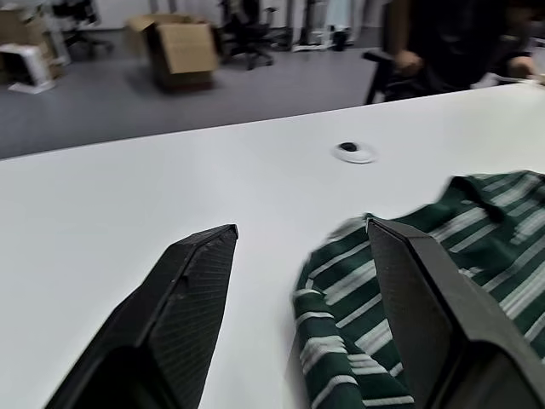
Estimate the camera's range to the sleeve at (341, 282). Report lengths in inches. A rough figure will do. 9 inches.
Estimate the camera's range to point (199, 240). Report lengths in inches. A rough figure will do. 3 inches.
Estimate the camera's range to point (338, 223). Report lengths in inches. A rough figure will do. 11 inches.
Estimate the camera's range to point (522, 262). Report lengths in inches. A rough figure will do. 10 inches.
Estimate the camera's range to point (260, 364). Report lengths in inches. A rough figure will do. 7 inches.
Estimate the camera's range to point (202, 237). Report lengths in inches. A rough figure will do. 3 inches.
